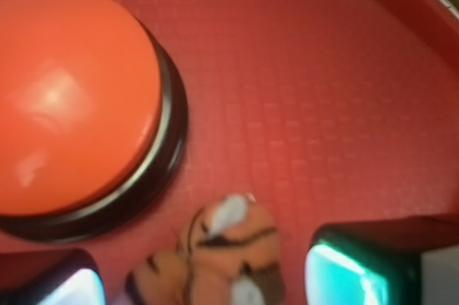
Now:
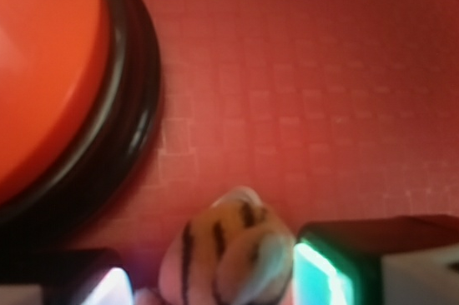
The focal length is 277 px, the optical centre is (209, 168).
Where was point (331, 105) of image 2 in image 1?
[307, 131]
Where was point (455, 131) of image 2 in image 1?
[405, 147]
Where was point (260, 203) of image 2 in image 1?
[257, 201]
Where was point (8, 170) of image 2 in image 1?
[111, 176]
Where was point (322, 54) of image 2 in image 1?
[300, 94]
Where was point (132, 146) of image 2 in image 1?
[171, 163]
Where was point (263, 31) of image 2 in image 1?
[256, 79]
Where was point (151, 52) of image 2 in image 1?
[183, 101]
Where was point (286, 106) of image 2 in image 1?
[274, 132]
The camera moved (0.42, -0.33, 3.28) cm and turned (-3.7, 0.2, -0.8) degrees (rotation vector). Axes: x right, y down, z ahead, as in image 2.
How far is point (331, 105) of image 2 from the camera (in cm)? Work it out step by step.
Same point in image 1: (307, 131)
Lens distortion: small
Corrected for the turn = (307, 131) rotated by (3.7, -0.2, 0.8) degrees = (308, 114)
Disparity in x = 308 − 331 = -23 px
Pixels from centre = 308 − 209 = 99 px
Depth = (focal length × move right − pixels from centre × move ahead) / disparity = (277 × 0.42 − 99 × 3.28) / (-23) = (116.34 − 324.72) / (-23) = -208.38 / (-23) = 9.1 cm
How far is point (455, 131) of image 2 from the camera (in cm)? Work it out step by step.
Same point in image 1: (405, 147)
Lens distortion: too large to triangulate
Depth ≈ 8.9 cm
